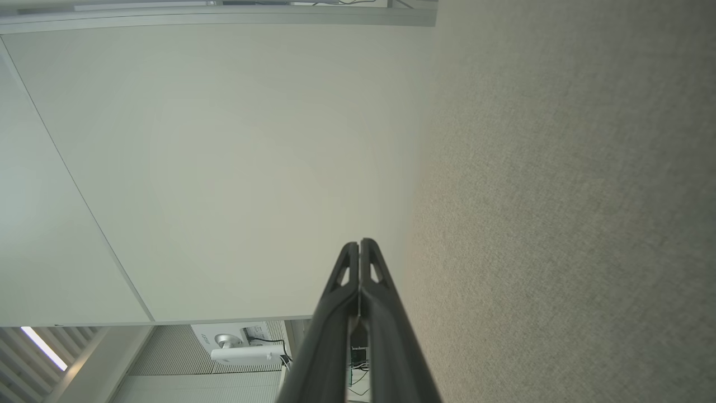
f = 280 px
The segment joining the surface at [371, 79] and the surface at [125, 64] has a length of 0.569 metres.
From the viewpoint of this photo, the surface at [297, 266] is 0.950 metres away.
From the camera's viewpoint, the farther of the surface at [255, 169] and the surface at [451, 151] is the surface at [255, 169].
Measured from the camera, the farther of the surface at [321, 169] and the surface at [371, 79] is the surface at [321, 169].
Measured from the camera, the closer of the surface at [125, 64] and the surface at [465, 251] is the surface at [465, 251].
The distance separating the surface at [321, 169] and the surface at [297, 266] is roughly 0.363 metres.
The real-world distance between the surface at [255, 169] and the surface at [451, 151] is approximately 0.612 metres.
